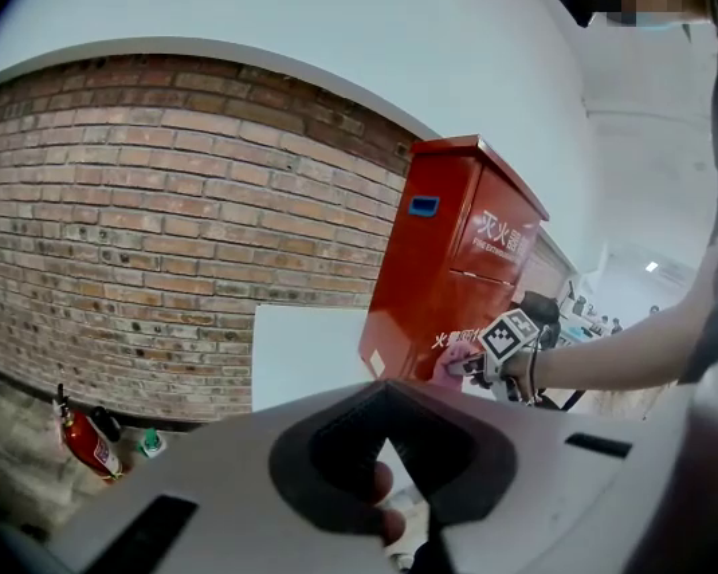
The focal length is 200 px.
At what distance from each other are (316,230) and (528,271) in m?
1.66

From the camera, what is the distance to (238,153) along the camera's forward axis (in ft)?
1.54

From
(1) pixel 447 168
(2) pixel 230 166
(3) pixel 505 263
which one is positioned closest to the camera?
(1) pixel 447 168

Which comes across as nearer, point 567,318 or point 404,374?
point 404,374

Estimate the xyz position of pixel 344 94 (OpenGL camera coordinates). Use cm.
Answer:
(-5.7, 53.8, -44.2)

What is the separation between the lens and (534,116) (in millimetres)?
615

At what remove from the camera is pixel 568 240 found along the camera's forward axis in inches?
51.44

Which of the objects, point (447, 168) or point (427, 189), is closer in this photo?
point (447, 168)

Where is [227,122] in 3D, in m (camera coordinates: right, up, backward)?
(-0.373, 0.440, -0.420)

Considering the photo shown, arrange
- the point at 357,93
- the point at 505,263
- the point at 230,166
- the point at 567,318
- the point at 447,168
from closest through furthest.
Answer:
the point at 447,168 < the point at 505,263 < the point at 357,93 < the point at 230,166 < the point at 567,318

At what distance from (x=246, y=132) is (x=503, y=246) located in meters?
0.72

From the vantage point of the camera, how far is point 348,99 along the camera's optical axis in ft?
1.63

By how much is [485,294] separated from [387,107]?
0.57 metres

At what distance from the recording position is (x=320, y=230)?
2.125 feet

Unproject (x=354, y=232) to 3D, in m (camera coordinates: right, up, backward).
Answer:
(-0.016, 0.190, -0.696)

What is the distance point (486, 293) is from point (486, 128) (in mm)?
676

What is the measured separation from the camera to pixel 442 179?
31.5cm

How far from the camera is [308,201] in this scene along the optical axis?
598 millimetres

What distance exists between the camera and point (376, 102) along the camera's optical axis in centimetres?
44.7

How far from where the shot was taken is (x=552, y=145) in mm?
746

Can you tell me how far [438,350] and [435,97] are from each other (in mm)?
728

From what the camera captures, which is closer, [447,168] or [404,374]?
[447,168]

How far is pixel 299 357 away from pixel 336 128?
2.176 feet
